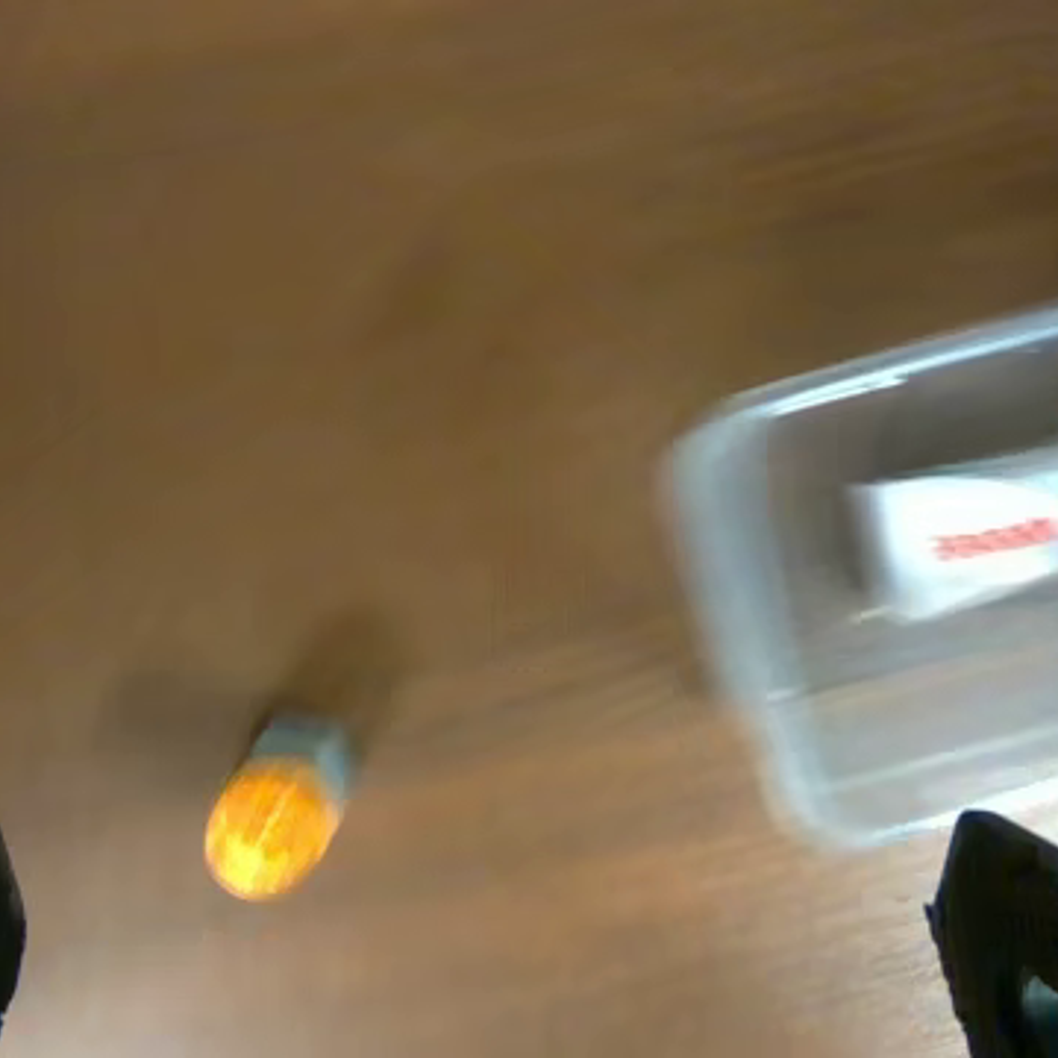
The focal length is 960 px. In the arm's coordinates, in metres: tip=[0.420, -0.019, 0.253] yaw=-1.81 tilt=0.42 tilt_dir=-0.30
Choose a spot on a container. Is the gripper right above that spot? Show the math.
Container: pixel (1030, 700)
Going straight down, the gripper lands at: (467, 594)
Gap right in the image ~ 0.220 m
Gap up in the image ~ -0.040 m
Image right, in the arm's axes = (cos(yaw), sin(yaw)) = (cos(-1.81), sin(-1.81)) = (-0.237, -0.972)
Image up, in the arm's axes = (-sin(yaw), cos(yaw)) = (0.972, -0.237)
Move = gap right * image right + gap up * image up = 0.220 * (-0.237, -0.972) + (-0.040) * (0.972, -0.237) = (-0.091, -0.204) m
Goal = tip + move = (0.420, -0.019) + (-0.091, -0.204) = (0.329, -0.223) m
Distance to move = sqrt((-0.091)**2 + (-0.204)**2) = 0.223 m
Lined up (within 0.02 m)? 0.223 >= 0.02, so no
